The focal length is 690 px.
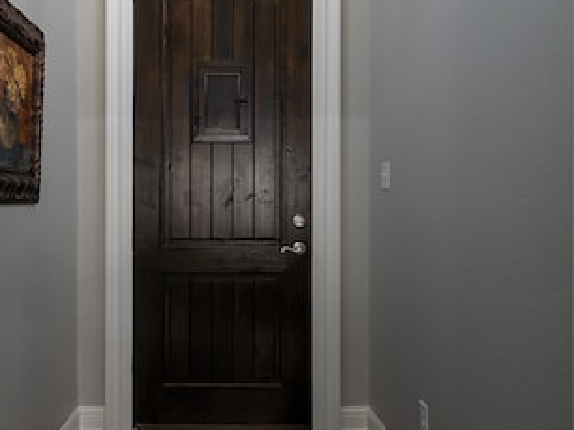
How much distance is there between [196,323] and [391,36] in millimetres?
1600

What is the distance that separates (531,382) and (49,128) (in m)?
2.02

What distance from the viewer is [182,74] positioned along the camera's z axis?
3.28 m

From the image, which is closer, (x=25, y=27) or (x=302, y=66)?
(x=25, y=27)

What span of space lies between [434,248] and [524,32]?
91cm

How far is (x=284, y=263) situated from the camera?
11.0ft

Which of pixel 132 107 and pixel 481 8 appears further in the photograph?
pixel 132 107

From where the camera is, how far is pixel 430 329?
245 centimetres

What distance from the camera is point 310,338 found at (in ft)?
11.1

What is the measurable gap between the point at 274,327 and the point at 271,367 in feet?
0.63

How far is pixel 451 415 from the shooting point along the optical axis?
7.29 ft

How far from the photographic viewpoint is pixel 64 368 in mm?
3028

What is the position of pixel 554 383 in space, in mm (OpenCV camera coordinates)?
(566, 360, 1542)

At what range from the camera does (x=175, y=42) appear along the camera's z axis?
10.8 feet

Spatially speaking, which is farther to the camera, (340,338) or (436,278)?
(340,338)

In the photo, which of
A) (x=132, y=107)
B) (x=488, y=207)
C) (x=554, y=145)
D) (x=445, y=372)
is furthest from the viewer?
(x=132, y=107)

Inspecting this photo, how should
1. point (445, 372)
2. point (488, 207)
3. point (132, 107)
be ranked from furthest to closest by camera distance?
point (132, 107)
point (445, 372)
point (488, 207)

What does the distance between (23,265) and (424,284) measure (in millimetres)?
1442

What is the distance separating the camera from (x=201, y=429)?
10.9ft

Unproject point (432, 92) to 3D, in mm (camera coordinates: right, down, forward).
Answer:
(497, -424, 2434)

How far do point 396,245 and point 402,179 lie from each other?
11.2 inches

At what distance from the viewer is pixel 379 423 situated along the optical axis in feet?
10.5

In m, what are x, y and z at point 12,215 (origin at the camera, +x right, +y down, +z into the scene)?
(-0.94, 0.00, 2.27)
